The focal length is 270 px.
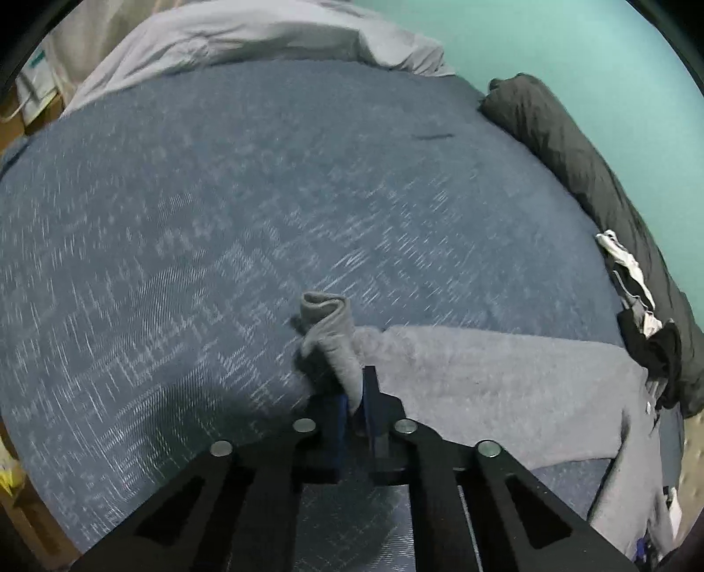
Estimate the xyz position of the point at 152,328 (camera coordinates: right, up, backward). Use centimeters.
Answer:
(-10.7, -1.4, -11.9)

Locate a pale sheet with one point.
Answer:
[247,34]

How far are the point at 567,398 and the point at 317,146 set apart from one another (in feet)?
1.099

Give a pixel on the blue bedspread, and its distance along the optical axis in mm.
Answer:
[198,219], 159 mm

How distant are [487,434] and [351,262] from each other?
14.5cm

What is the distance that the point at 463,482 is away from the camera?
0.209 feet

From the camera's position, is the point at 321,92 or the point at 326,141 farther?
the point at 321,92

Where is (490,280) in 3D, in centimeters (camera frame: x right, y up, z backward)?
(12.8, 1.9, -22.7)

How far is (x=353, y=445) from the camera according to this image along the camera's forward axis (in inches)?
4.89

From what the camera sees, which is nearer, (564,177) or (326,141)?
(326,141)

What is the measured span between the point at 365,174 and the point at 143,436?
259 mm

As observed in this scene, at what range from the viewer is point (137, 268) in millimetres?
128

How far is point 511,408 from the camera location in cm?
15.8

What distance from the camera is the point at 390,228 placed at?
0.210 metres

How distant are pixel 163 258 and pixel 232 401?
9.7 cm

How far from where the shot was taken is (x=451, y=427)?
138 mm

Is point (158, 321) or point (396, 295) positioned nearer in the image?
point (158, 321)

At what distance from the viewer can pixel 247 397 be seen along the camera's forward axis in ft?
0.398

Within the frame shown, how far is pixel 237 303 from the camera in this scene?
5.64 inches
